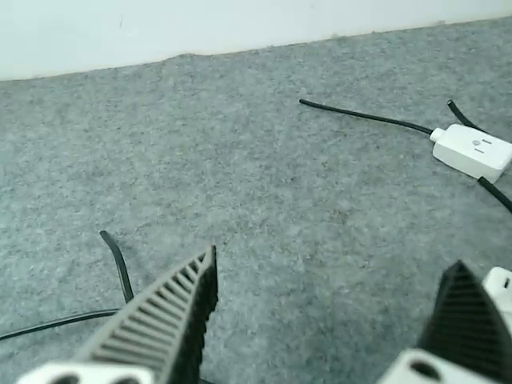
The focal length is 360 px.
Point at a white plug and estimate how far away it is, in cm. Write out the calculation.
Location: (477, 154)
Edge pixels: (461, 171), (477, 130)
Span in pixels = sqrt((477 - 461)^2 + (171 - 130)^2) = 44 px
Real span: about 3.5 cm
Depth = focal length * real span / span in pixels = 360 * 3.5 / 44 = 28.6 cm
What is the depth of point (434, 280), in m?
0.230
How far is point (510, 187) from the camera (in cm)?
27.0
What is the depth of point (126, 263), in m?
0.262
